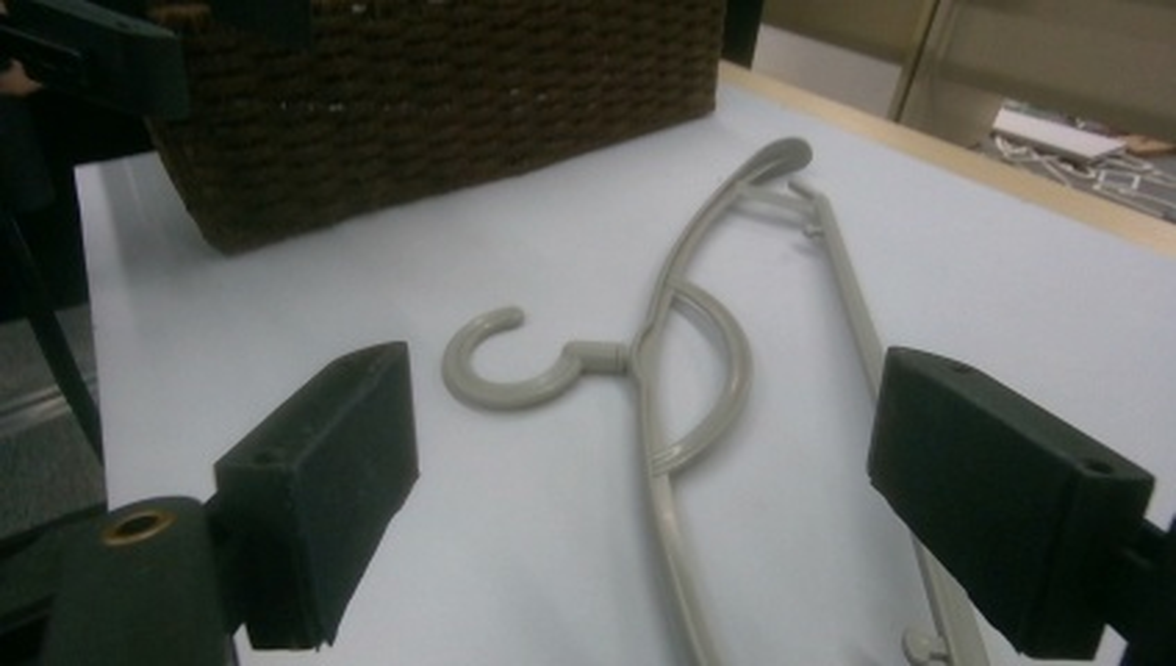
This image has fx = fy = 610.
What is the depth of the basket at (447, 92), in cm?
38.8
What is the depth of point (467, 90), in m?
0.361
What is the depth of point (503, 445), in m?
0.238
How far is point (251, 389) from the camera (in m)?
0.261
